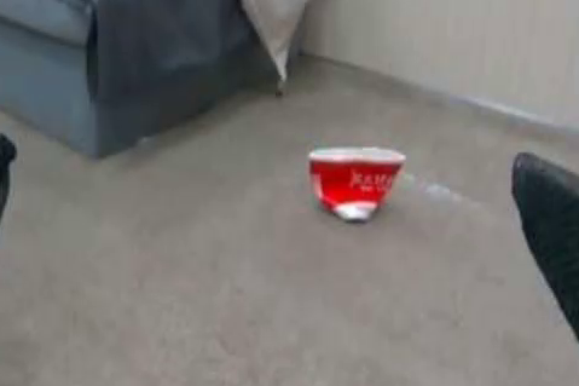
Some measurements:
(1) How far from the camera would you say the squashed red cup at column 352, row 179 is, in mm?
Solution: About 974 millimeters from the camera.
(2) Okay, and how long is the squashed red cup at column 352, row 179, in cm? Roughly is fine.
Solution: Looks like 13 centimeters.
